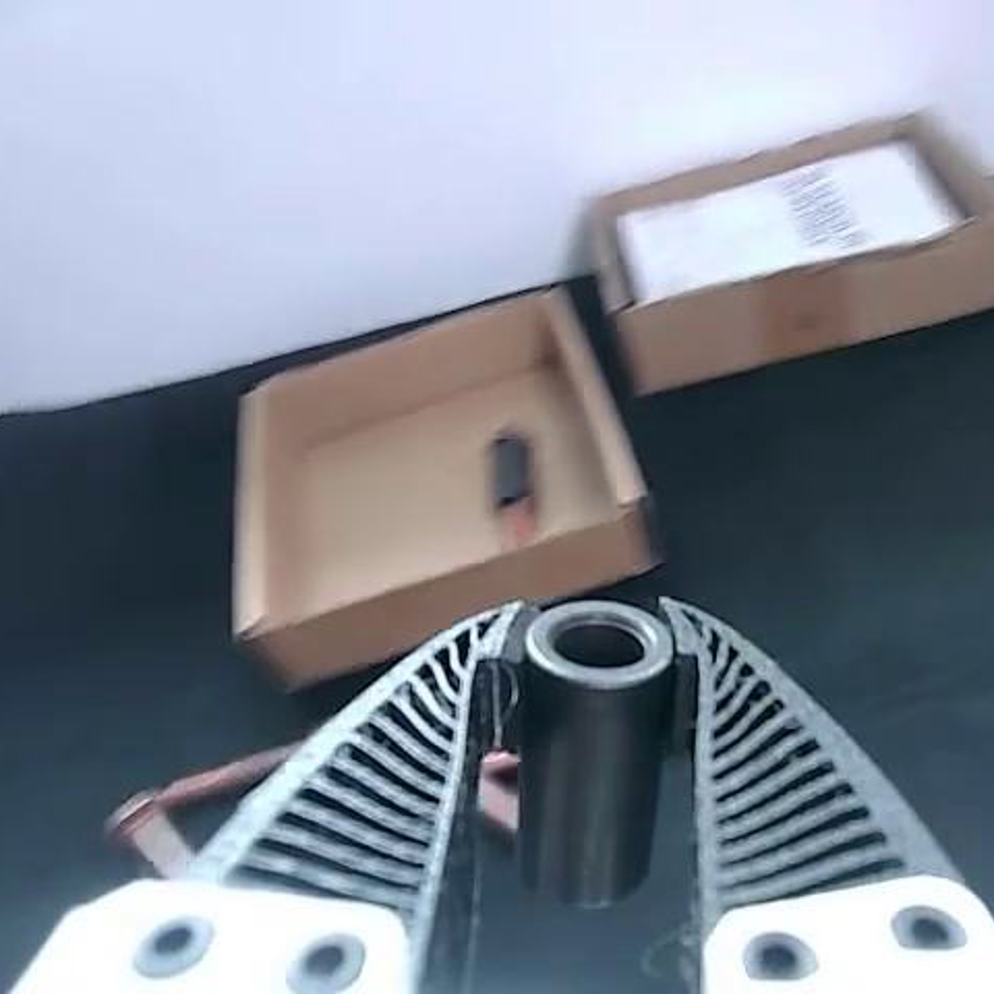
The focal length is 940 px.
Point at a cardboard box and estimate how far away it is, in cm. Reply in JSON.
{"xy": [371, 547], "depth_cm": 41.7}
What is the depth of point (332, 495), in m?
0.447
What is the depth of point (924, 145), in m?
0.474
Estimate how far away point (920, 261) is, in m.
0.417
